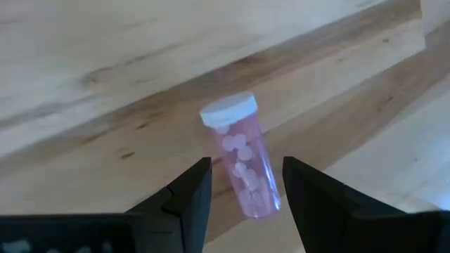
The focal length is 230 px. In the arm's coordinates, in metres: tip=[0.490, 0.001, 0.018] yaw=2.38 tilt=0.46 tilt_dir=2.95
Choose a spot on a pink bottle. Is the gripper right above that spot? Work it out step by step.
Pink bottle: pixel (230, 114)
Where the gripper would land: (238, 158)
Gap right in the image ≈ -0.009 m
Gap up in the image ≈ 0.024 m
Image right, in the arm's axes = (cos(yaw), sin(yaw)) = (cos(2.38), sin(2.38)) = (-0.724, 0.690)
Image up, in the arm's axes = (-sin(yaw), cos(yaw)) = (-0.690, -0.724)
Move = gap right × image right + gap up × image up = -0.009 × (-0.724, 0.690) + 0.024 × (-0.690, -0.724) = (-0.010, -0.024) m
Target = tip + move = (0.490, 0.001) + (-0.010, -0.024) = (0.480, -0.023) m
Distance to move = √((-0.010)² + (-0.024)²) = 0.026 m
Lined up (within 0.02 m)? 0.026 ≥ 0.02, so no
